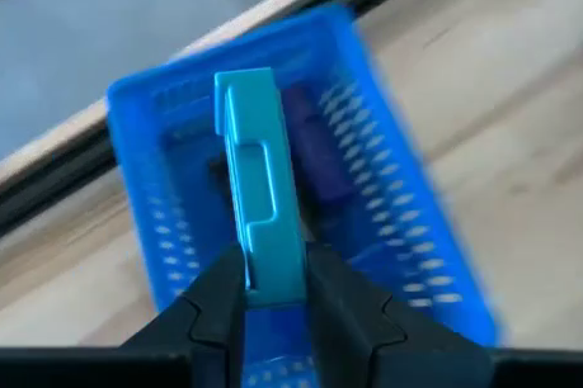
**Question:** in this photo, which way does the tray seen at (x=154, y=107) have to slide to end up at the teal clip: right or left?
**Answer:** right

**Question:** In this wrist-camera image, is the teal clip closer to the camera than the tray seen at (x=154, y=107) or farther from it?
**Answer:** closer

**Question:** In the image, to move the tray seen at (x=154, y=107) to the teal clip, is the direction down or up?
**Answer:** down

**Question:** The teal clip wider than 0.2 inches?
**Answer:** yes

